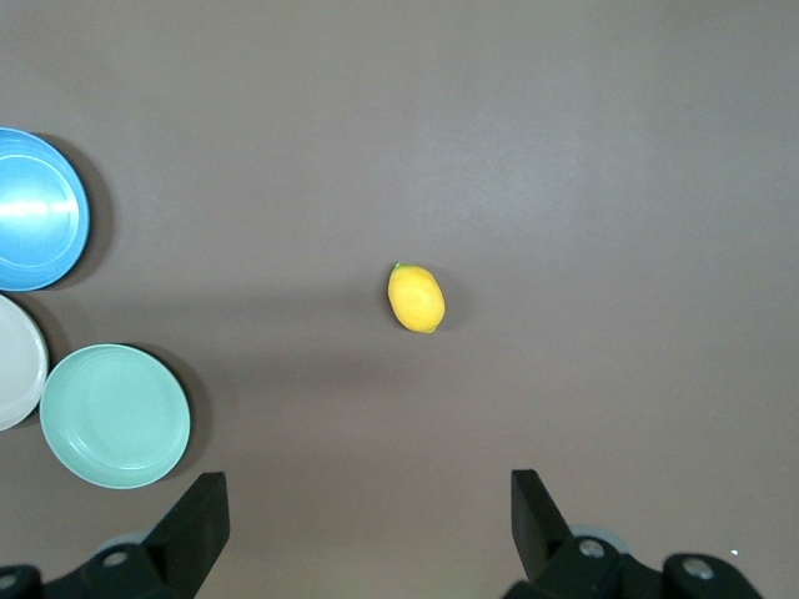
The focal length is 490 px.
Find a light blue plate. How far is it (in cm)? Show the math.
Pixel: (31, 209)
Opposite edges: (44, 142), (44, 286)
Apparent size = 286 - 142 = 144 px
Actual size ~ 17.7 cm
Depth = focal length * actual size / apparent size = 490 * 17.7 / 144 = 60.2 cm
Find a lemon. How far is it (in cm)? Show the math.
Pixel: (417, 300)
Opposite edges: (412, 330), (421, 267)
Apparent size = sqrt((421 - 412)**2 + (330 - 267)**2) = 64 px
Actual size ~ 7.5 cm
Depth = focal length * actual size / apparent size = 490 * 7.5 / 64 = 57.4 cm
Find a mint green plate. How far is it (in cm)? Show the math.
Pixel: (114, 416)
Opposite edges: (40, 416), (190, 416)
Apparent size = 190 - 40 = 150 px
Actual size ~ 20.1 cm
Depth = focal length * actual size / apparent size = 490 * 20.1 / 150 = 65.7 cm
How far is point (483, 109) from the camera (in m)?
0.564
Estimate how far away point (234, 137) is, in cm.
58.5
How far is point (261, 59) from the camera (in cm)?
56.8
